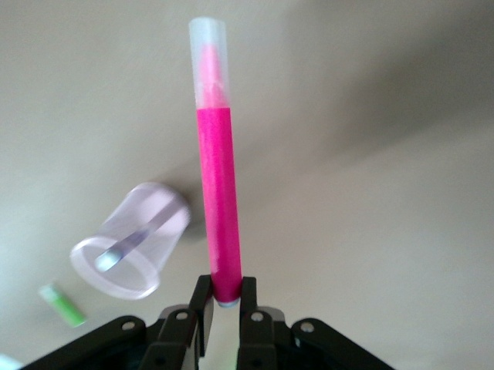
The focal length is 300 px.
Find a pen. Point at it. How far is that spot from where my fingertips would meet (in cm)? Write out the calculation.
Where the fingertips would meet: pixel (229, 294), depth ≈ 16.4 cm
Pen: pixel (215, 208), depth ≈ 13.5 cm
Forward = object depth - fingertip depth = 13.5 - 16.4 = -2.9 cm
Right of the fingertips ≈ -0.4 cm
Down from the fingertips ≈ -5.0 cm
Straight-line distance = √(forward² + right² + down²) = √((-2.9)² + (-0.4)² + (-5.0)²) = 5.8 cm
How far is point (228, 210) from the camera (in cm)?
13.6
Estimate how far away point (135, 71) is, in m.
0.273
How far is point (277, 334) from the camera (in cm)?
11.4
